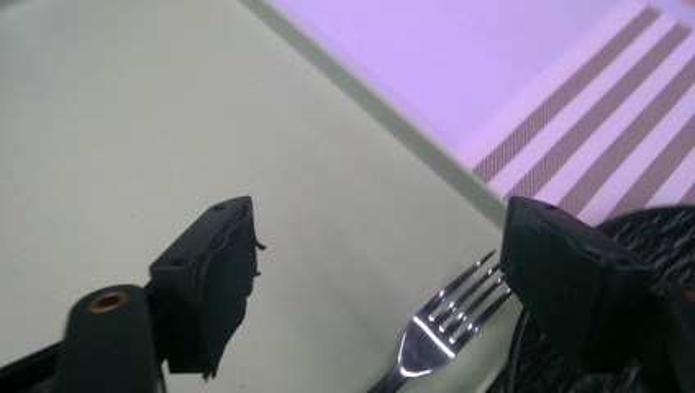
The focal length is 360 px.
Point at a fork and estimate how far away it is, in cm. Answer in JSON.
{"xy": [433, 343], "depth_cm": 16.2}
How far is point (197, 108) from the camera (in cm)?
21.6
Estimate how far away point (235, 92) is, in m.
0.221
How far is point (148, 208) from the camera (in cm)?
18.9
